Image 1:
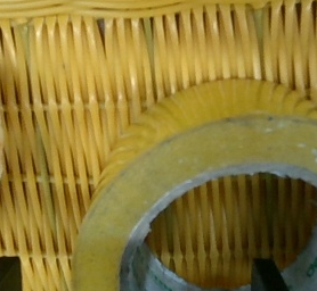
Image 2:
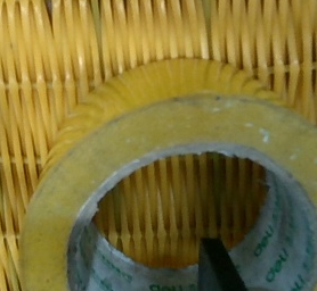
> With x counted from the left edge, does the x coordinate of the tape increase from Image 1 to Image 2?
no
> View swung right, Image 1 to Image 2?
yes
